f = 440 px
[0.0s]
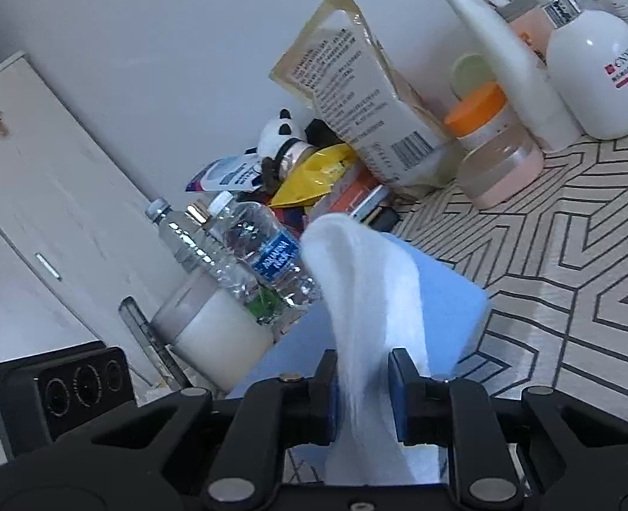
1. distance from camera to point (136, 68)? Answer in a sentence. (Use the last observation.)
It's 81.7 cm away.
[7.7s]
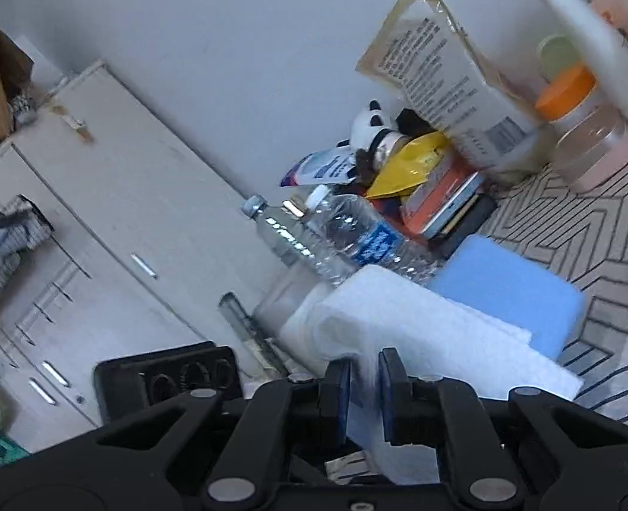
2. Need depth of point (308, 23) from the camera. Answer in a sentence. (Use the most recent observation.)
It's 64.0 cm away.
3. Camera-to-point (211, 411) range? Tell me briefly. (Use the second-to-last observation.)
Roughly 9.1 cm from the viewpoint.
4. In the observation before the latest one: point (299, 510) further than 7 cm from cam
no
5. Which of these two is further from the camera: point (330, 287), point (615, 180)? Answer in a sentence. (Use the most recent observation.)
That's point (330, 287).
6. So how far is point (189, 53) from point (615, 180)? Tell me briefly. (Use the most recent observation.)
approx 87.8 cm
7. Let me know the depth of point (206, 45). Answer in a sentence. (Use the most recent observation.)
Point (206, 45) sits about 82.7 cm away.
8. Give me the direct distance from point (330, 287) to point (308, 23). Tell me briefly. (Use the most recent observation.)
Roughly 43.3 cm.
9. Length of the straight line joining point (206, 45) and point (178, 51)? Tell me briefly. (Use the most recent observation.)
Close to 11.5 cm.
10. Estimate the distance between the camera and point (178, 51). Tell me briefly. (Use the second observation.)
Depth: 89.9 cm.
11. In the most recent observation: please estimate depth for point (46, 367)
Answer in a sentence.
The camera is 93.7 cm from point (46, 367).
